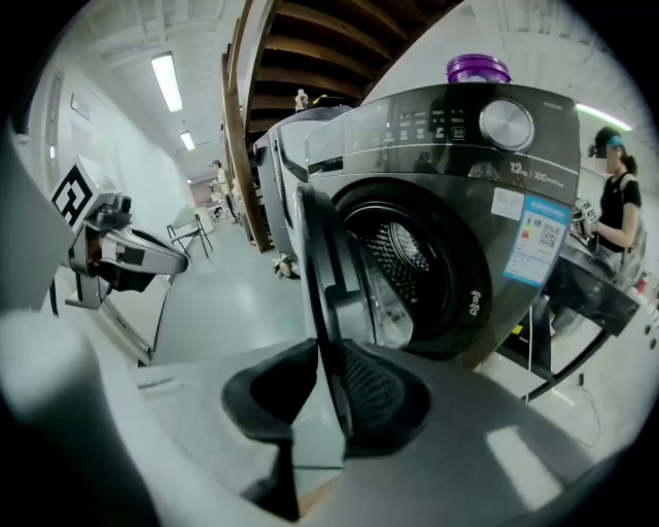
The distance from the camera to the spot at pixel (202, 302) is 1171 millimeters.
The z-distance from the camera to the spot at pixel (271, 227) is 1109 millimeters.
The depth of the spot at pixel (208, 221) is 3355 millimeters.
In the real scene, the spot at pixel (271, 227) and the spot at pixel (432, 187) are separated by 1106 millimeters, point to point.
